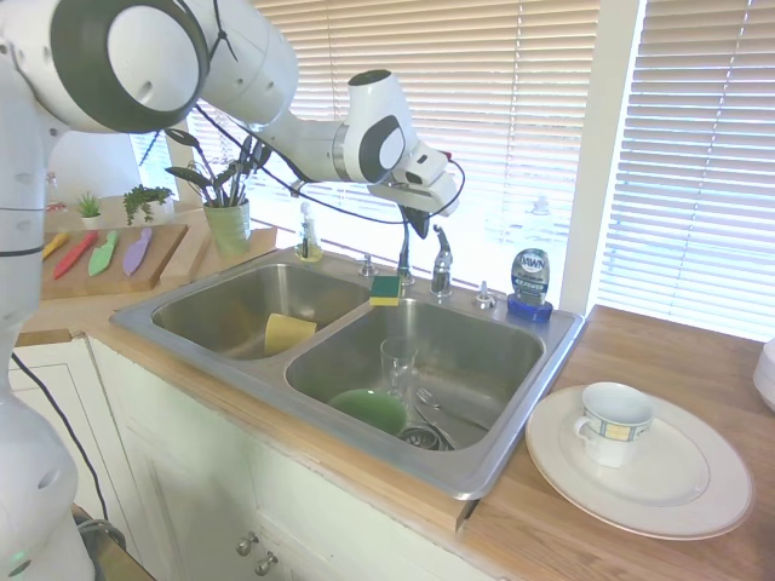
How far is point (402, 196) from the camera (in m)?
0.87
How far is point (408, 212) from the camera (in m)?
0.91
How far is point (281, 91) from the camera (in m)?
0.51
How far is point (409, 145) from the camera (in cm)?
76.9
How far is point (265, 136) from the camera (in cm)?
65.3
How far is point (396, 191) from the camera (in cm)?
86.7
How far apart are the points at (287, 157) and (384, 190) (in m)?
0.23
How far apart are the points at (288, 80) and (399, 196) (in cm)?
39.2
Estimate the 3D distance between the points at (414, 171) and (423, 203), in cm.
8.1
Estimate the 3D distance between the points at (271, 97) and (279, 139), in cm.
17.6
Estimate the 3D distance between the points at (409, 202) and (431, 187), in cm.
9.0
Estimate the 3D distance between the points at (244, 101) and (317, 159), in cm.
22.3
